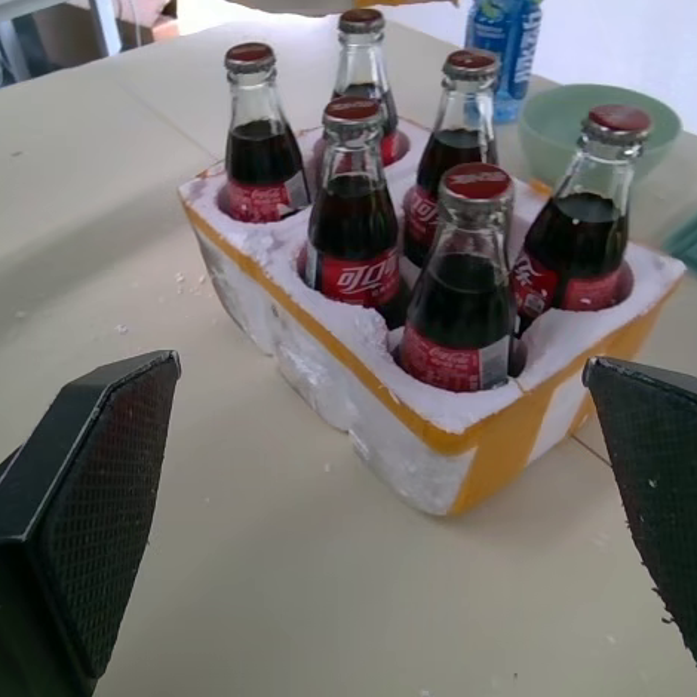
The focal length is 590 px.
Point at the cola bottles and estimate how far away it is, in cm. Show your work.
Location: (460, 282)
Endpoints: (443, 389), (504, 172)
Size in the image = √((504 - 443)² + (389 - 172)²) = 225 px
Real size ≈ 9.4 cm
Depth = focal length × real size / size in the image = 590 × 9.4 / 225 = 24.6 cm
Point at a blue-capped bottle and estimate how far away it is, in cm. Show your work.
Location: (504, 36)
Endpoints: (464, 44), (534, 57)
Size in the image = √((534 - 464)² + (57 - 44)²) = 71 px
Real size ≈ 7.4 cm
Depth = focal length × real size / size in the image = 590 × 7.4 / 71 = 61.5 cm
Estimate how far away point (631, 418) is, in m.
0.089
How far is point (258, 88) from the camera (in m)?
0.315
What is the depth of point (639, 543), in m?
0.086
